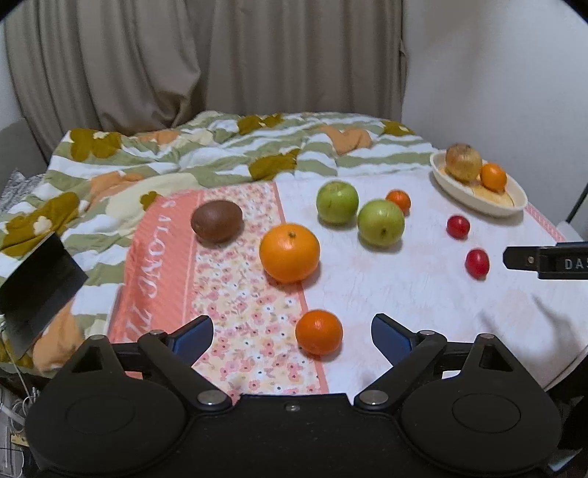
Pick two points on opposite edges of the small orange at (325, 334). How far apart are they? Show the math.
Actual span ~ 3.7 cm
Opposite edges: (295, 334), (343, 334)
Span in the image = 343 - 295 = 48 px
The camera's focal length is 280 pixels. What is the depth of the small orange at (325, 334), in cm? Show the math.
Depth = focal length * actual span / span in the image = 280 * 3.7 / 48 = 21.6 cm
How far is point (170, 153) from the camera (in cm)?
86.4
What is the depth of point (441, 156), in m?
0.44
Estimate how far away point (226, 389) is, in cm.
19.0
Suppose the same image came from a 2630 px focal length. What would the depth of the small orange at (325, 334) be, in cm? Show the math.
Depth = focal length * actual span / span in the image = 2630 * 3.7 / 48 = 202.7 cm
